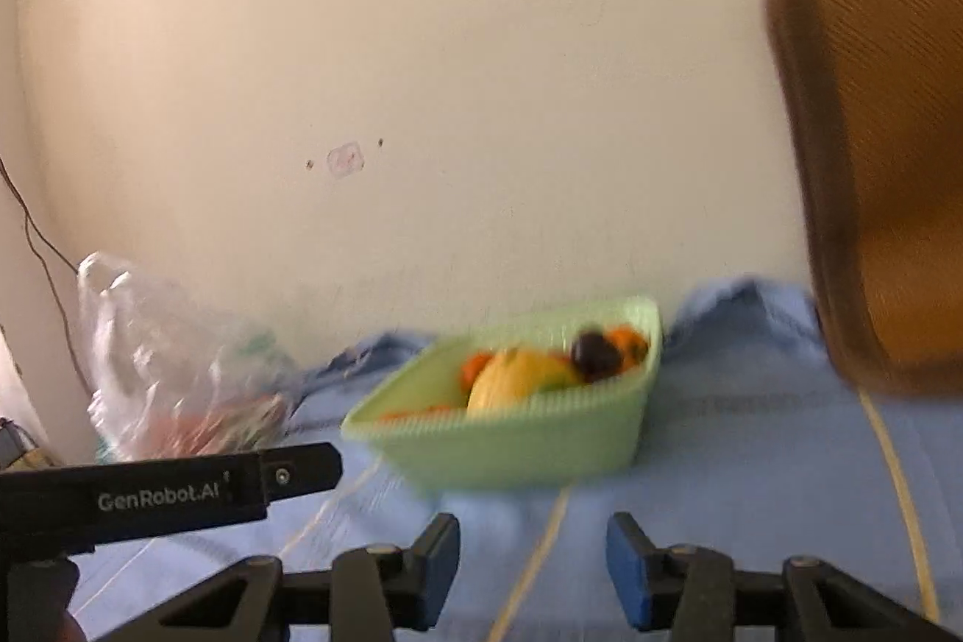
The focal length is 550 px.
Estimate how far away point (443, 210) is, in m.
0.413
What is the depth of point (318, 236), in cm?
45.9
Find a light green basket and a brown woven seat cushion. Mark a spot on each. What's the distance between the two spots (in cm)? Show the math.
Light green basket: at (574, 433), depth ≈ 24.5 cm
Brown woven seat cushion: at (889, 71), depth ≈ 24.1 cm
Offset across the image ≈ 29.9 cm
Depth offset = 24.5 - 24.1 = 0.4 cm
Straight-line distance = √(offset across the image² + depth offset²) = √(29.9² + 0.4²) = 29.9 cm
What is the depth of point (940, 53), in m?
0.219
